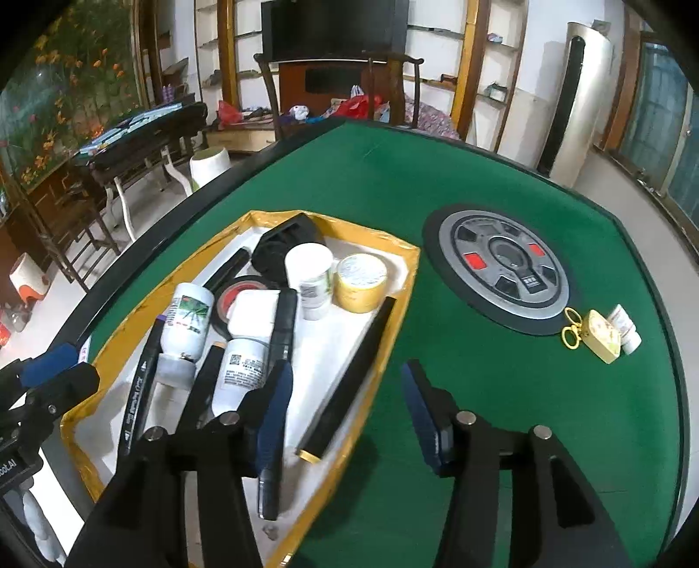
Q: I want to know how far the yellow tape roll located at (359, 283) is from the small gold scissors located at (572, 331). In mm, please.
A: roughly 246 millimeters
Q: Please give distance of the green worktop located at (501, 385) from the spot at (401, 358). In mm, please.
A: roughly 90 millimeters
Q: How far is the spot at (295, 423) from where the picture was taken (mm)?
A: roughly 162 millimeters
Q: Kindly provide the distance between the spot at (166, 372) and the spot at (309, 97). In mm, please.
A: roughly 2505 millimeters
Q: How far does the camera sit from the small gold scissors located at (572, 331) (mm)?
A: roughly 218 millimeters
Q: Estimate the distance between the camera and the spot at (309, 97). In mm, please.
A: roughly 1879 millimeters
